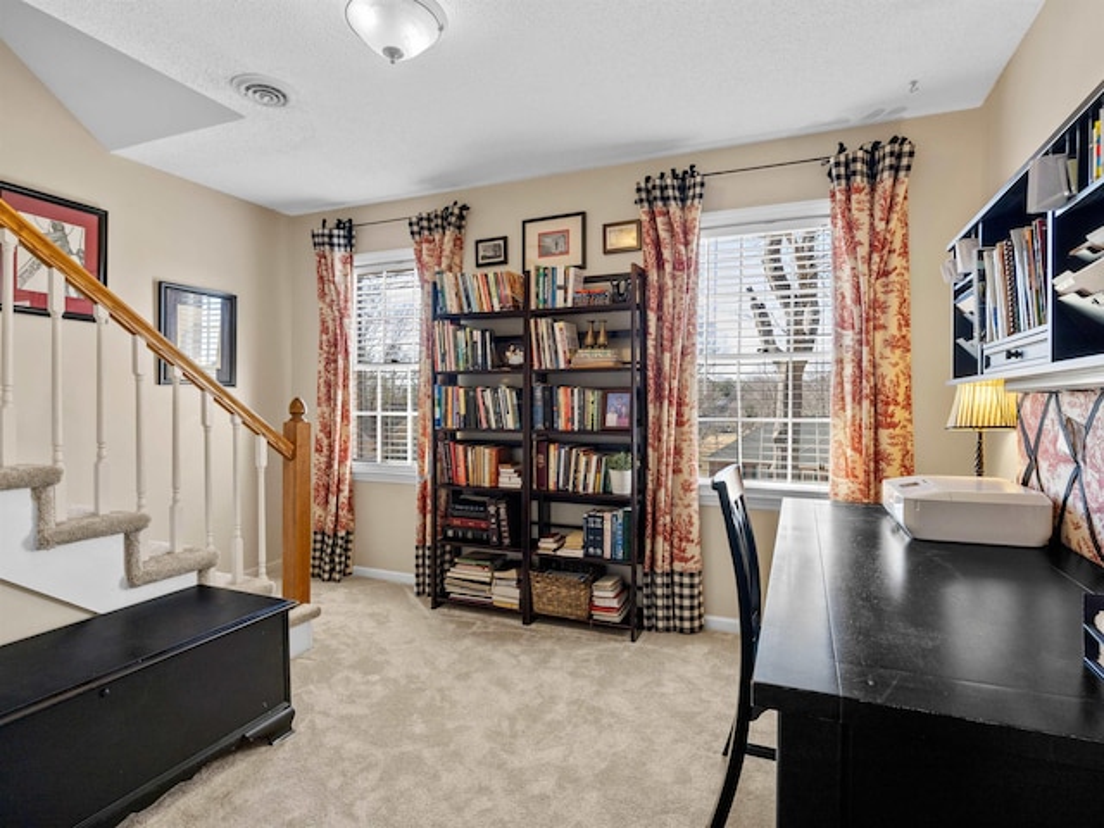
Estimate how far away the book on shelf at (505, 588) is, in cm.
337.9
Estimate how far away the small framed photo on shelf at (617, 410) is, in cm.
311.9
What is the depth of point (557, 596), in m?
3.217
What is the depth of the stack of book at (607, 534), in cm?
310.9
